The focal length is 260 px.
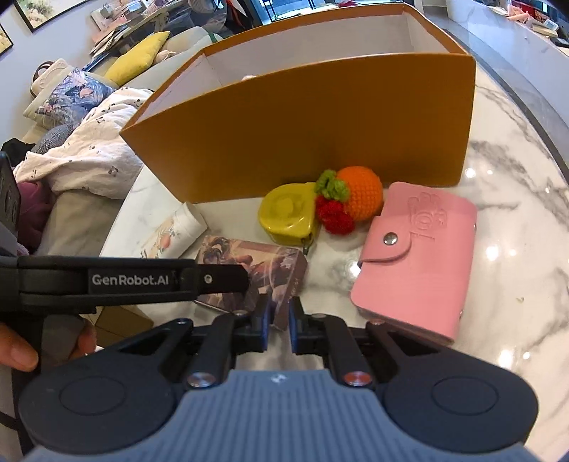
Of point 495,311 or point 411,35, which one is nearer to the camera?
point 495,311

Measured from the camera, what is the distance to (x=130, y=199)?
368 millimetres

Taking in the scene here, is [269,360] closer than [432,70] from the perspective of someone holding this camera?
No

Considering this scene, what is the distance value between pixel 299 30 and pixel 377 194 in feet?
0.88

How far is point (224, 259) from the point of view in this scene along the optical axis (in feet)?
0.66

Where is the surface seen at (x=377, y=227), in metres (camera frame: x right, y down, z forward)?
(0.068, -0.009, 0.179)

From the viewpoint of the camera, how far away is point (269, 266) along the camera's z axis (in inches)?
7.13

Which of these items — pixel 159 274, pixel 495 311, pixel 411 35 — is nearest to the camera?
pixel 159 274

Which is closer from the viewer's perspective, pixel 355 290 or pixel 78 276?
pixel 78 276

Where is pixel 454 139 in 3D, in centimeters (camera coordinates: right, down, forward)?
(12.7, -7.4, 15.5)

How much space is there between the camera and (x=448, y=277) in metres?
0.14

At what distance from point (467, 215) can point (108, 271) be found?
217 millimetres

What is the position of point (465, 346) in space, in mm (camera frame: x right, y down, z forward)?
(120, 69, 132)

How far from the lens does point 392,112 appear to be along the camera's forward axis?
0.15m

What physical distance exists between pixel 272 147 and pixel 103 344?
222 mm

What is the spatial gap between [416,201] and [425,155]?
0.04 m

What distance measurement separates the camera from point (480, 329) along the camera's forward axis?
13.3 cm

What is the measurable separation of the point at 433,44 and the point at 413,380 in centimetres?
26.4

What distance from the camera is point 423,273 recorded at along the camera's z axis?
150 mm

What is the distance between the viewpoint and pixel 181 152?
223mm

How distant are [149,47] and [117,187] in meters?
1.13

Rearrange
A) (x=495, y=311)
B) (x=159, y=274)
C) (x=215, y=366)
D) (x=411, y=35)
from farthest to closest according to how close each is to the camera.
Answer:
(x=411, y=35)
(x=495, y=311)
(x=159, y=274)
(x=215, y=366)

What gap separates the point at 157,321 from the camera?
0.23m
